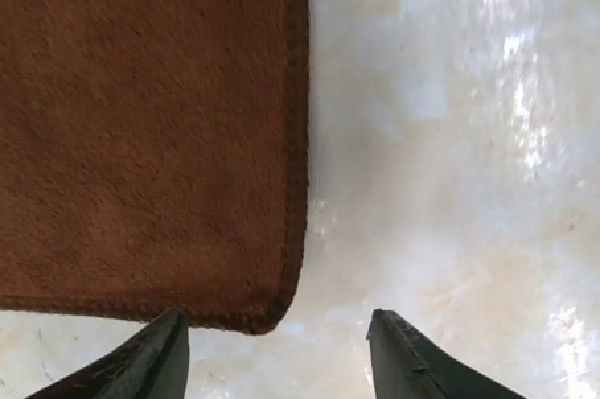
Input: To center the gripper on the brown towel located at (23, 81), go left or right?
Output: From what I can see, left.
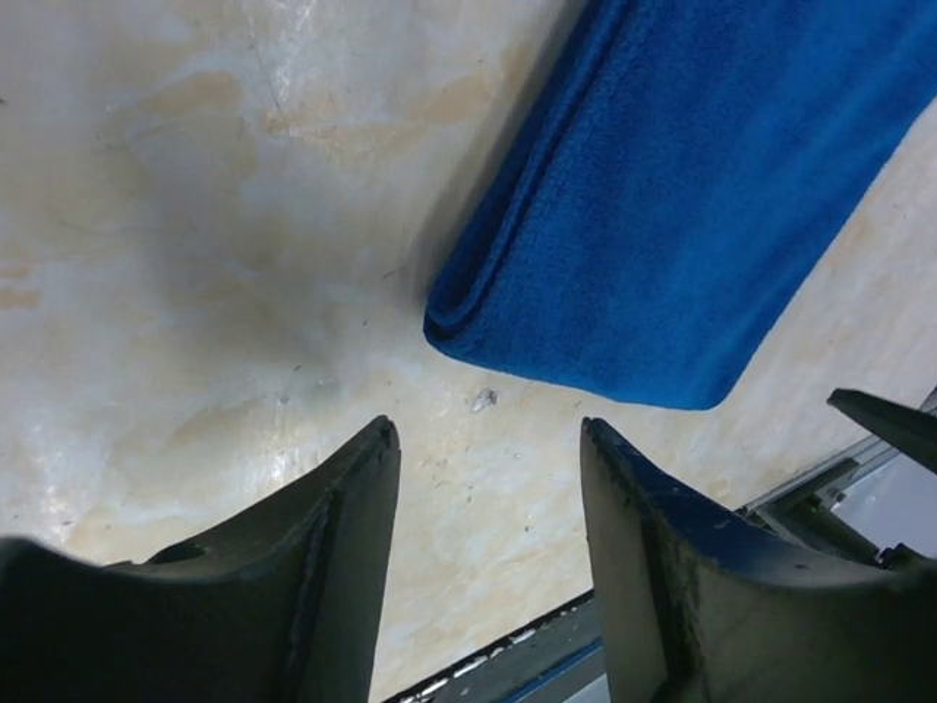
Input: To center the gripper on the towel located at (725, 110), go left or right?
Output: From what I can see, right.
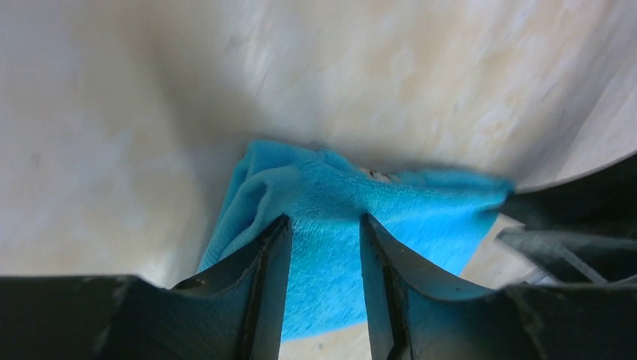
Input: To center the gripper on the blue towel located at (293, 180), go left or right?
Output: From what I can see, left.
